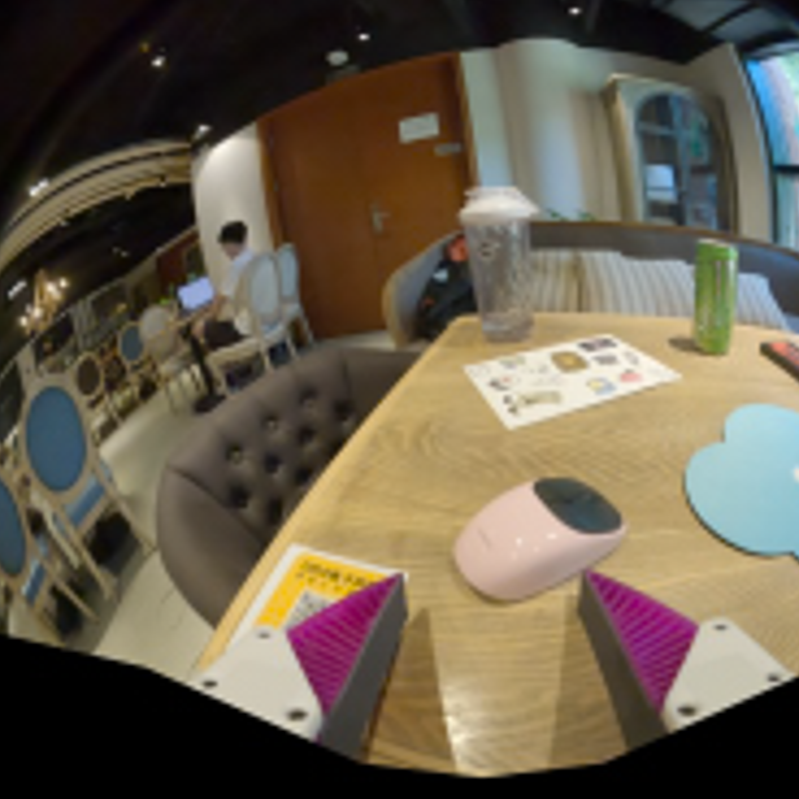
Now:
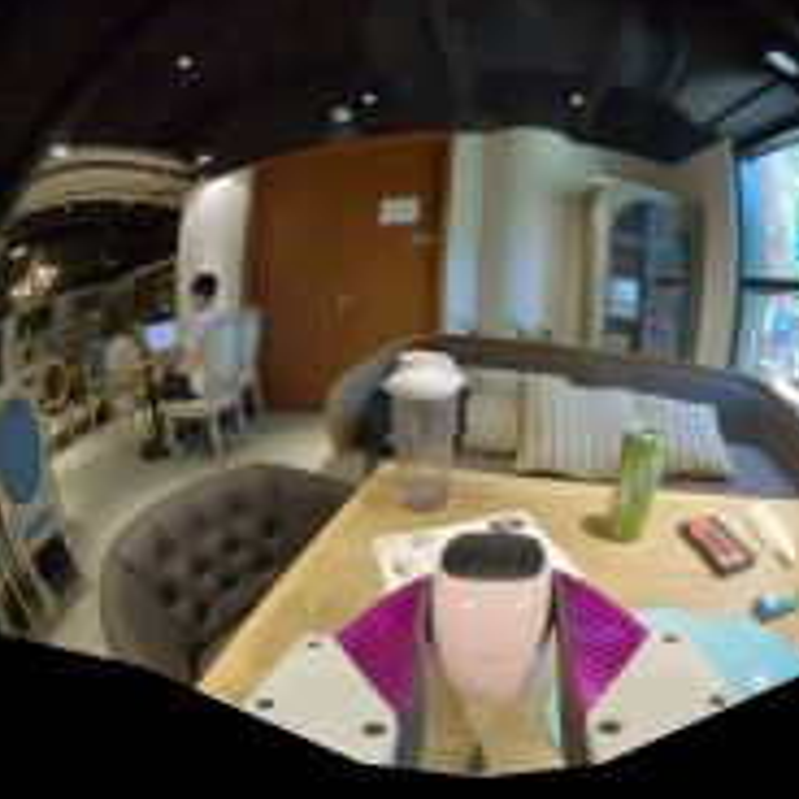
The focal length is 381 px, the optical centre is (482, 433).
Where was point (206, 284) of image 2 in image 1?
[234, 232]
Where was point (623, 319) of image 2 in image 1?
[663, 202]
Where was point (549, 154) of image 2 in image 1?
[559, 58]
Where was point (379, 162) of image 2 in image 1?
[389, 89]
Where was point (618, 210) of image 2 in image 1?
[640, 102]
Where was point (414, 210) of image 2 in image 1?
[434, 124]
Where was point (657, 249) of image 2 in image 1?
[685, 137]
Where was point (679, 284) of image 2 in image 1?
[712, 171]
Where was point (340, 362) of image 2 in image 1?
[385, 278]
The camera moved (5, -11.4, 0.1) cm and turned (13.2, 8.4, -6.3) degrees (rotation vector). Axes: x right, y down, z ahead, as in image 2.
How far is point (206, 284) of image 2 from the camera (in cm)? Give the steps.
Same point in image 1: (234, 232)
Lens distortion: too large to triangulate
Estimated depth ≈ 181.9 cm
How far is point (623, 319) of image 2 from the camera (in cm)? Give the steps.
Same point in image 1: (663, 202)
Lens distortion: too large to triangulate
Estimated depth ≈ 245.9 cm
